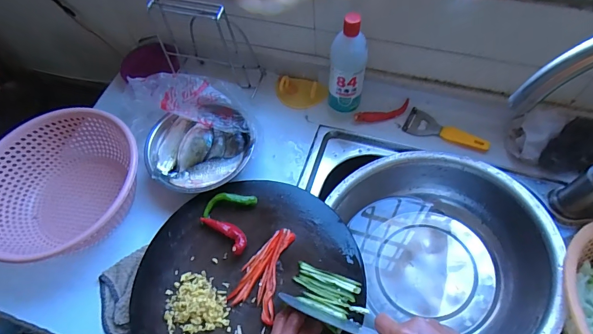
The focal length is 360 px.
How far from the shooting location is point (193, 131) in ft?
2.08

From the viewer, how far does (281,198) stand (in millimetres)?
588

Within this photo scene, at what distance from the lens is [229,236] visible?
1.778 ft

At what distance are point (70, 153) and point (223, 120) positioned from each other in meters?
0.30

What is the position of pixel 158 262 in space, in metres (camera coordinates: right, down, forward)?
(-0.207, 0.144, 0.539)

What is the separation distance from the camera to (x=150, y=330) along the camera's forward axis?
0.49 meters

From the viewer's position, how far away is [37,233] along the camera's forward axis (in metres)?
0.59

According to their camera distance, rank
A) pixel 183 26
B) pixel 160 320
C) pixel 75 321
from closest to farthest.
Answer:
pixel 160 320
pixel 75 321
pixel 183 26

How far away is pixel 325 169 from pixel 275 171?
94mm

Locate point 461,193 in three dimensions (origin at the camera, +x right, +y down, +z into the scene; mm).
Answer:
(297, 48, 644)

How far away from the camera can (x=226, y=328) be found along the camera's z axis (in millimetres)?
495

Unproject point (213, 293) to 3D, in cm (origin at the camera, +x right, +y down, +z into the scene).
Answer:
(-11.9, 18.1, 51.3)

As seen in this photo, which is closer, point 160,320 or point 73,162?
point 160,320

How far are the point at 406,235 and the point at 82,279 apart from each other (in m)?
0.56

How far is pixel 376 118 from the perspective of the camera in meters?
0.68

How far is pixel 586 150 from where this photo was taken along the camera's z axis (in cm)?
58.4

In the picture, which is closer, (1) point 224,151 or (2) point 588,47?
(2) point 588,47

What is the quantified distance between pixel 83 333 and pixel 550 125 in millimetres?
805

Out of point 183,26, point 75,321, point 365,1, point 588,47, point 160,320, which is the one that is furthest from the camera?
point 183,26

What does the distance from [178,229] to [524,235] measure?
0.54 metres

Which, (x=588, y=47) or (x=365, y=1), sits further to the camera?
(x=365, y=1)

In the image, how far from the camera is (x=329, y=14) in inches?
24.86

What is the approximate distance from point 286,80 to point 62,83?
69.7cm
